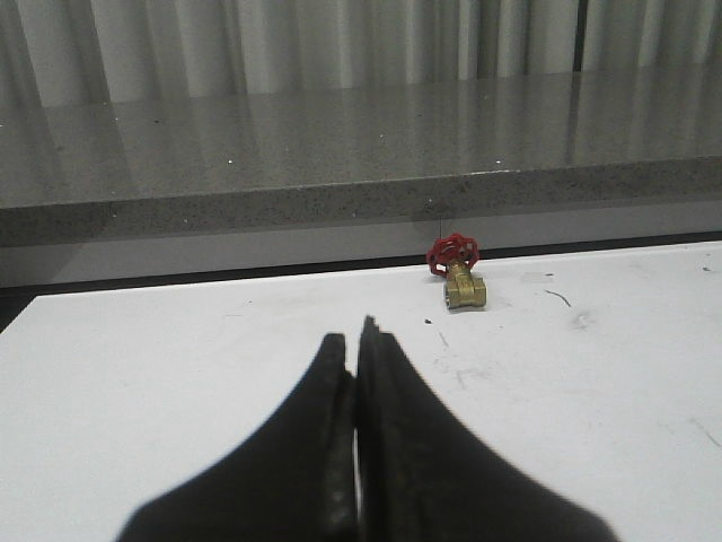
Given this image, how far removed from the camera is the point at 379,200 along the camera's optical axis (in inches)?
22.12

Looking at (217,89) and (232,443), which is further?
(217,89)

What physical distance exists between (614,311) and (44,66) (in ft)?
3.714

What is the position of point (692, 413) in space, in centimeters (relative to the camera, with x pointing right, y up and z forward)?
(21.4, -10.9, 36.2)

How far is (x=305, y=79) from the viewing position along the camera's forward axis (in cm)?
118.6

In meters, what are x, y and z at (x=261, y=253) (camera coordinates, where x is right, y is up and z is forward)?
(-0.106, -0.008, 0.584)

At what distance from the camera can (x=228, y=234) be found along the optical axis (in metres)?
0.571

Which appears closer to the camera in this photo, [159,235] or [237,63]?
[159,235]

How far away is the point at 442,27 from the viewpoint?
112.6 centimetres

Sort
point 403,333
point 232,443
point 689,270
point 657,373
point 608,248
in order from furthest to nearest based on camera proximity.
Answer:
point 608,248 > point 689,270 > point 403,333 > point 657,373 > point 232,443

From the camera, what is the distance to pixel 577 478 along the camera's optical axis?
12.65 inches

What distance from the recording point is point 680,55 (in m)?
1.174

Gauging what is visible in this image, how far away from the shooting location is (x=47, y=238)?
22.14 inches

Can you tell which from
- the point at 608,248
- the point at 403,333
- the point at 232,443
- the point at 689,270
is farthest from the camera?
the point at 608,248

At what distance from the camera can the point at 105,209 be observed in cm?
55.1

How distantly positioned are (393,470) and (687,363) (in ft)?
1.363

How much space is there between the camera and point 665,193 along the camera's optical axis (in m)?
0.566

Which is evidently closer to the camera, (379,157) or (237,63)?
(379,157)

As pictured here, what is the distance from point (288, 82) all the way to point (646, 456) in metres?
1.009

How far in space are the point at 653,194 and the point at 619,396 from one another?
269mm

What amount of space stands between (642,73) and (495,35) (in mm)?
289

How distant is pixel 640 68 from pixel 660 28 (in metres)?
0.099

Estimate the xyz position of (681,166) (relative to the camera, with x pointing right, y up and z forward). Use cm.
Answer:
(31.7, 7.9, 55.2)
